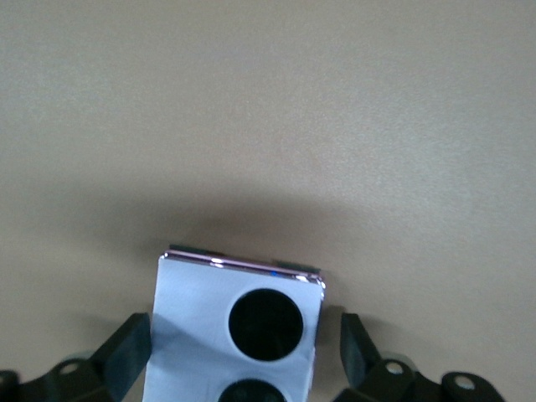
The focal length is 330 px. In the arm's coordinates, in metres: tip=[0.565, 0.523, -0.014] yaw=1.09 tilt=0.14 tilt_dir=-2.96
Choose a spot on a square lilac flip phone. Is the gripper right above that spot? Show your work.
Square lilac flip phone: at (193, 318)
Where the gripper would land: (248, 320)
Error right in the image ≈ -0.021 m
Error up in the image ≈ 0.009 m
Image right, in the arm's axes = (cos(yaw), sin(yaw)) = (cos(1.09), sin(1.09)) = (0.462, 0.887)
Image up, in the arm's axes = (-sin(yaw), cos(yaw)) = (-0.887, 0.462)
Move = error right × image right + error up × image up = -0.021 × (0.462, 0.887) + 0.009 × (-0.887, 0.462) = (-0.018, -0.014) m
New position = tip + move = (0.565, 0.523) + (-0.018, -0.014) = (0.547, 0.509) m
Length of the move = √((-0.018)² + (-0.014)²) = 0.023 m
Lined up (within 0.02 m)? 0.023 ≥ 0.02, so no
